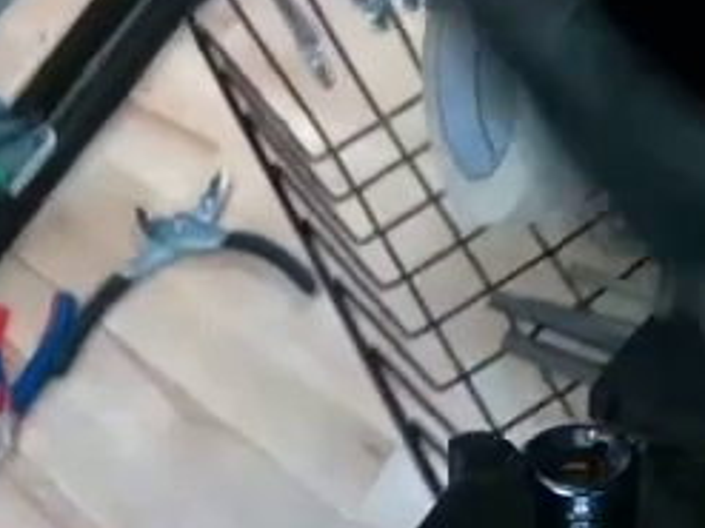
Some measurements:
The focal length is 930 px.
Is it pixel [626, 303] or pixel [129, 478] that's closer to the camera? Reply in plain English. Closer: pixel [626, 303]
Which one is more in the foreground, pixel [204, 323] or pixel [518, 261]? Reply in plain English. Pixel [518, 261] is nearer.
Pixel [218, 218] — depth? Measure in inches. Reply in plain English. Roughly 22.7 inches from the viewpoint.
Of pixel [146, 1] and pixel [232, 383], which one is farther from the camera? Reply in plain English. Pixel [146, 1] is deeper.
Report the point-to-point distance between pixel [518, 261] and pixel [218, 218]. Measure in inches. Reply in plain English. roughly 7.9 inches
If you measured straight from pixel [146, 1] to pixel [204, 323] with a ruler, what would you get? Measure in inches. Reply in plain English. Straight line: 10.9 inches.
